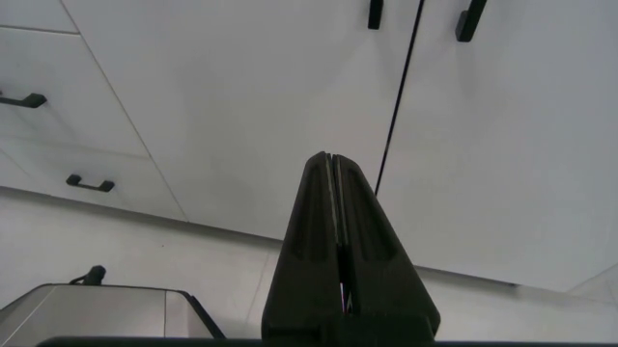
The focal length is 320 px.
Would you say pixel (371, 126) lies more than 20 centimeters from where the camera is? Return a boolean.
true
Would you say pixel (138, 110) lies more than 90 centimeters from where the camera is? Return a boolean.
false
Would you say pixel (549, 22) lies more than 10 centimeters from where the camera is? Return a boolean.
true
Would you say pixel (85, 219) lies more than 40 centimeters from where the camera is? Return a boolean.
true
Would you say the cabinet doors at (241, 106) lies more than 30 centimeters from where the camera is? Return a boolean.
true
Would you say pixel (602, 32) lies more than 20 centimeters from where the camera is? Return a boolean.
true
